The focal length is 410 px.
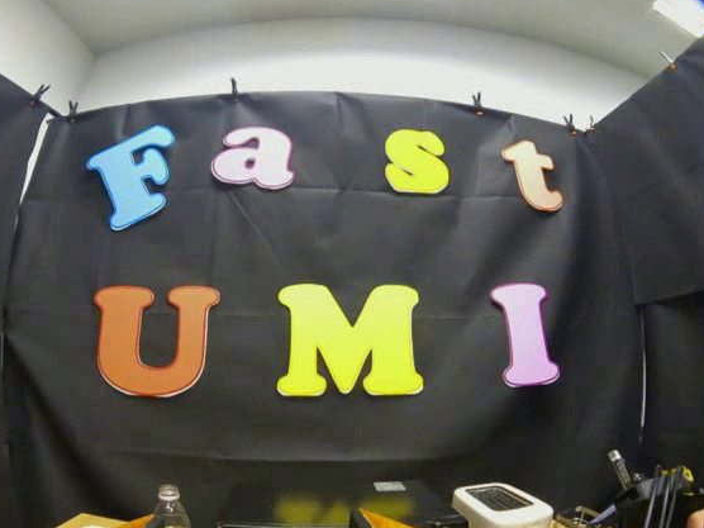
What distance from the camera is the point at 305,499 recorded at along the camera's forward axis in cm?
46.4

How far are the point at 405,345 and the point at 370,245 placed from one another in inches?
11.00

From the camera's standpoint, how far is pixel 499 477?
0.787 meters

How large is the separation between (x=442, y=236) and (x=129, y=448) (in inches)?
36.74

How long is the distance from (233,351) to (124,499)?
0.463m

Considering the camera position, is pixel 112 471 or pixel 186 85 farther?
pixel 186 85

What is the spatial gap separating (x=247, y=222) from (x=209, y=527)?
0.798m

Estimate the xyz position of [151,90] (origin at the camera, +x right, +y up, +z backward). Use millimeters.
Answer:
(-775, 905, -1455)

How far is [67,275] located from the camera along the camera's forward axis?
31.01 inches

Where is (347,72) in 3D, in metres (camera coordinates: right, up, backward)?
(0.032, 0.858, -1.439)

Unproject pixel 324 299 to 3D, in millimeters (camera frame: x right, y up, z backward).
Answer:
(-58, -90, -903)

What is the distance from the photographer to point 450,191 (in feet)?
3.519

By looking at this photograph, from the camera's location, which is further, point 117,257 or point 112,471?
point 117,257

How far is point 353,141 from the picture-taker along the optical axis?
3.533 feet

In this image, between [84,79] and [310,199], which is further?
[84,79]

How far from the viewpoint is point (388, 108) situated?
113.6cm

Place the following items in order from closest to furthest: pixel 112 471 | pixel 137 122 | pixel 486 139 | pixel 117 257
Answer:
pixel 112 471
pixel 117 257
pixel 137 122
pixel 486 139

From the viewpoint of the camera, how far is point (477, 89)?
1299 mm

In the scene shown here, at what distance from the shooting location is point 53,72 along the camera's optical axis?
4.104 feet

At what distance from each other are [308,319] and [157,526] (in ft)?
2.554

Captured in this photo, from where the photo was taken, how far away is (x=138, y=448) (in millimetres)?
685

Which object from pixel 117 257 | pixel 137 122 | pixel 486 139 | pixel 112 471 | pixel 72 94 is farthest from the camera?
pixel 72 94

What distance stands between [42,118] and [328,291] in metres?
0.998
